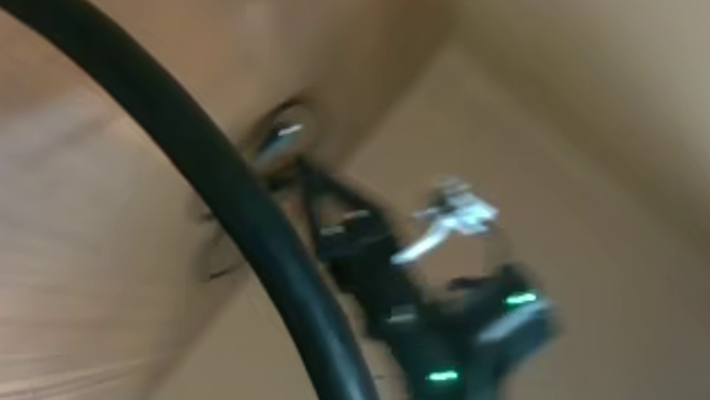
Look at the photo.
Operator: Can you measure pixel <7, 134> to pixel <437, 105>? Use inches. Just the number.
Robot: 32.0
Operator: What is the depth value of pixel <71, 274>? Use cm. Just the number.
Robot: 56.4
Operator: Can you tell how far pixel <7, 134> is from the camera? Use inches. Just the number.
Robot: 15.3
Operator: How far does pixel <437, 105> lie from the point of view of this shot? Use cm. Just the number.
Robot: 113.5
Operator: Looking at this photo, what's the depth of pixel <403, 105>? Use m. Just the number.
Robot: 1.136
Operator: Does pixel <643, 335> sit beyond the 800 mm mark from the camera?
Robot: yep
